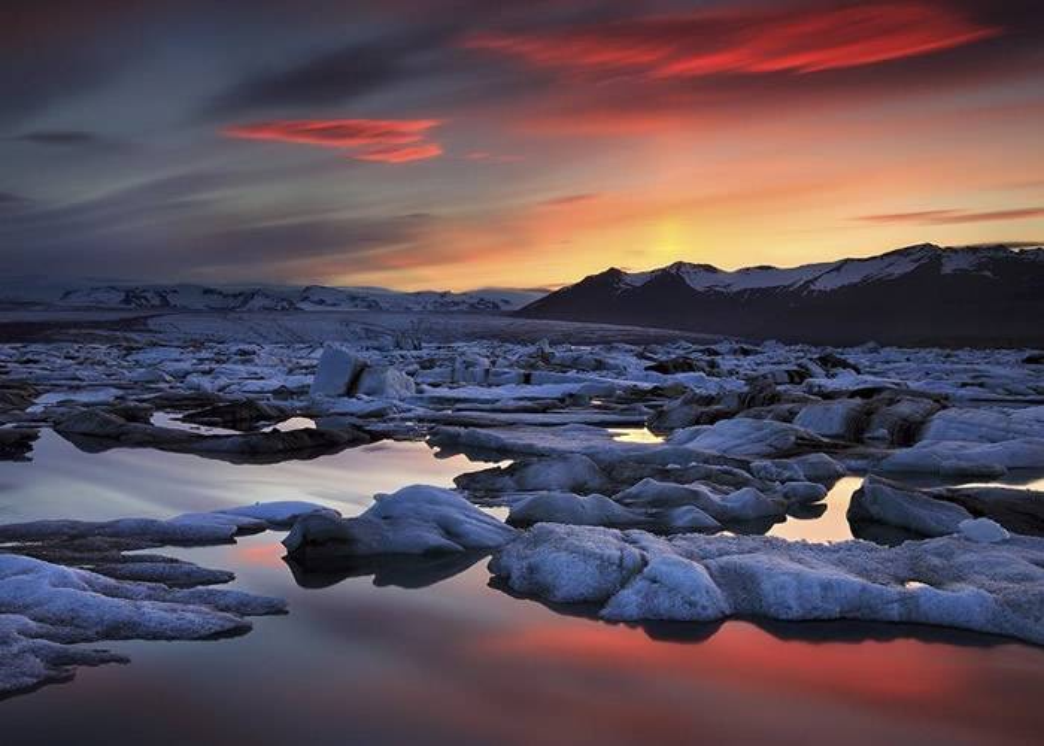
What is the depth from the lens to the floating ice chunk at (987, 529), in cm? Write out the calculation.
Edge pixels: (957, 529), (1010, 533)
Real size across the line of sight ≈ 38.4 cm
Apparent size = √((1010 − 957)² + (533 − 529)²) = 53 px
Focal length ≈ 980 px
Depth = focal length × real size ÷ apparent size = 980 × 38.4 ÷ 53 = 710.0 cm
